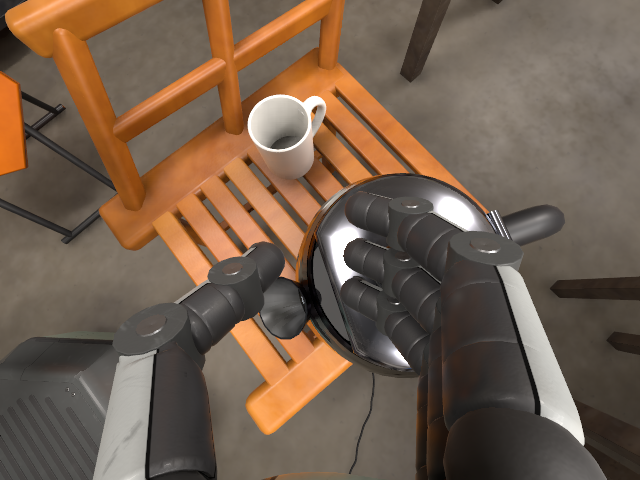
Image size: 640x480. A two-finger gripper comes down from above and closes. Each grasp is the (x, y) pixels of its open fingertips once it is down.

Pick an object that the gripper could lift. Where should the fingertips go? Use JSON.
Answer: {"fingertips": [[251, 146], [315, 126]]}

